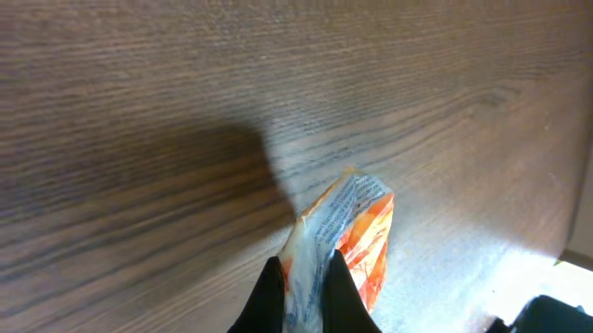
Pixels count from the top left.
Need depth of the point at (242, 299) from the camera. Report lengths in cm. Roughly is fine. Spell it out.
fourteen centimetres
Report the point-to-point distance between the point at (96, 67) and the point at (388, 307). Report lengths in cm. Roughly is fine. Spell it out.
twenty-three centimetres
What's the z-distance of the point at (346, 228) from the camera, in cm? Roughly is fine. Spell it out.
ten centimetres
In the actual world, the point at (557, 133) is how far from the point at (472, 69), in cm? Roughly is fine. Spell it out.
twenty-seven centimetres
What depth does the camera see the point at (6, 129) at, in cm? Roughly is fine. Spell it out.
nine centimetres
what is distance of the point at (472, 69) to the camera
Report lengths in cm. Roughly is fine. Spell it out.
twenty-three centimetres
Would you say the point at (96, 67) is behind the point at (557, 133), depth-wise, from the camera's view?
no
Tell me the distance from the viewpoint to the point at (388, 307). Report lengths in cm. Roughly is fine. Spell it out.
twenty-three centimetres
